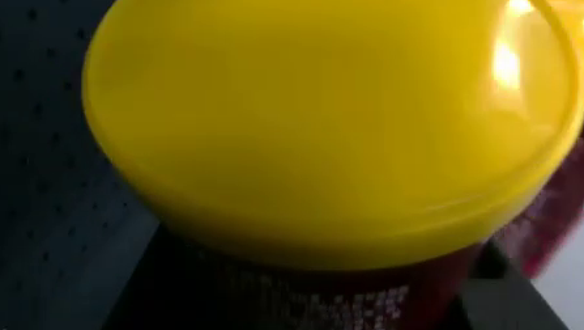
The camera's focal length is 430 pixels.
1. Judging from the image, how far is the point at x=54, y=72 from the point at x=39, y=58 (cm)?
1.4
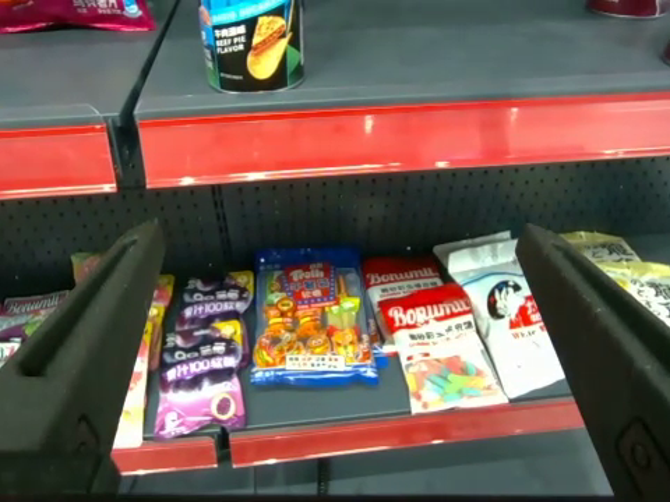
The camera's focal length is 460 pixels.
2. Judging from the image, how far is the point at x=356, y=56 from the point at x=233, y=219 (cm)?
40.7
